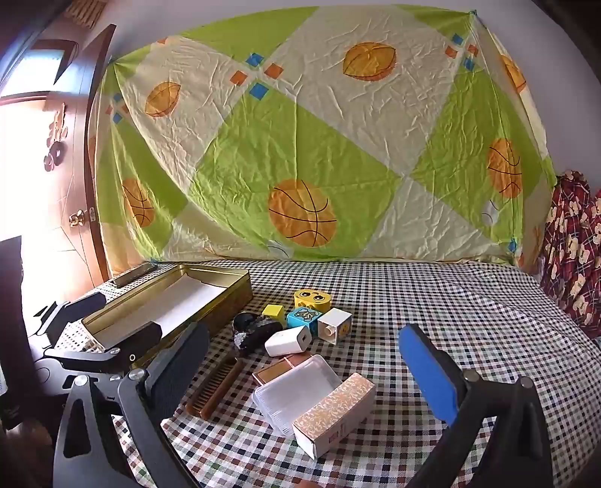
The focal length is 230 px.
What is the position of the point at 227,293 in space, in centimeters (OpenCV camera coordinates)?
(-11.9, 5.5, 34.4)

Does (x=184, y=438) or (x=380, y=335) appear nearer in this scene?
(x=184, y=438)

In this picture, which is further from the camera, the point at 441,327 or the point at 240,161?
the point at 240,161

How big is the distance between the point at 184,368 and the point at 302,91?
1.790 feet

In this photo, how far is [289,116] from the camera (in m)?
0.45

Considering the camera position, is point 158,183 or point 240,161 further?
point 158,183

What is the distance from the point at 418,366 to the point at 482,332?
286 mm

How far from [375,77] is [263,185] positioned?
1.226 feet

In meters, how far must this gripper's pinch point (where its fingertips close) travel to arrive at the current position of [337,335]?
0.17

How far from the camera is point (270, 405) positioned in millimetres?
170

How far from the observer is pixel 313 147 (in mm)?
464

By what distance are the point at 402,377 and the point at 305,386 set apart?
0.12 metres

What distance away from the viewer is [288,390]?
0.600 feet

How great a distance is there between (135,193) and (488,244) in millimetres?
1017

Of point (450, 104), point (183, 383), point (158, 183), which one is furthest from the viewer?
point (158, 183)

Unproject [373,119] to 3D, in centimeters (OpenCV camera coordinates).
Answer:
(15.5, -30.4, 42.4)

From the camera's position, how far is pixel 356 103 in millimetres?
417

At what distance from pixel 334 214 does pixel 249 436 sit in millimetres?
448

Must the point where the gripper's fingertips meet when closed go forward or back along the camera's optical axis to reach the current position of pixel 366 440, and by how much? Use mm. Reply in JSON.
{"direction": "forward", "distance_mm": 22}

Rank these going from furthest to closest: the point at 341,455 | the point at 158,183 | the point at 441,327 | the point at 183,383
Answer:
1. the point at 158,183
2. the point at 441,327
3. the point at 341,455
4. the point at 183,383

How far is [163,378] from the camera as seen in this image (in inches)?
2.53

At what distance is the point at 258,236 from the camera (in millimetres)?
565

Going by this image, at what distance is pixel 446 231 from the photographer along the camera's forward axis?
473 mm

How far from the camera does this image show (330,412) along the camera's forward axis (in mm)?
151

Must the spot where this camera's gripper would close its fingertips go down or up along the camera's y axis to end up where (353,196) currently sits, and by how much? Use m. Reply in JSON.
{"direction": "up", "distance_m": 0.171}

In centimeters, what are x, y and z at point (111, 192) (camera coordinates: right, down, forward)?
(-66.5, -22.9, 56.9)

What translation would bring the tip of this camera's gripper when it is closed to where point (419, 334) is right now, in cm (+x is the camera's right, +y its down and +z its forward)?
(5.3, -0.1, -3.6)
